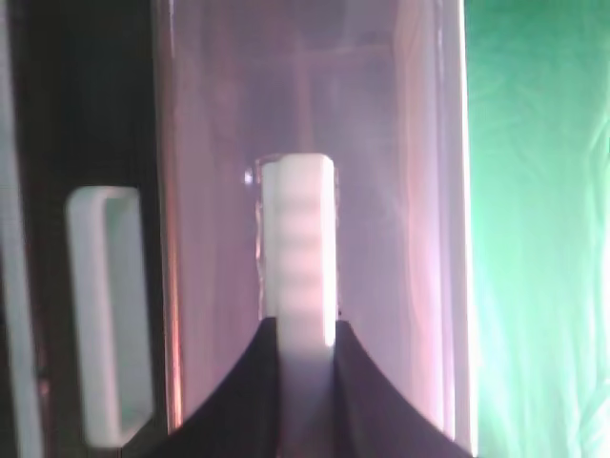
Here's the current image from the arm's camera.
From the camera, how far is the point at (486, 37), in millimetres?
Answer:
373 mm.
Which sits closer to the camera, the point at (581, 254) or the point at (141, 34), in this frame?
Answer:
The point at (141, 34).
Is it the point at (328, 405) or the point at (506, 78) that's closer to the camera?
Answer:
The point at (328, 405).
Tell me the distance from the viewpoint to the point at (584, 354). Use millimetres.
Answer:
376 mm.
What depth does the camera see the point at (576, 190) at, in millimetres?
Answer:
368 mm.
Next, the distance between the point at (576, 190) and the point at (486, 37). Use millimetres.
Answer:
139 mm.
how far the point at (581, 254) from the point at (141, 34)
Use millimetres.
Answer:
350 mm.
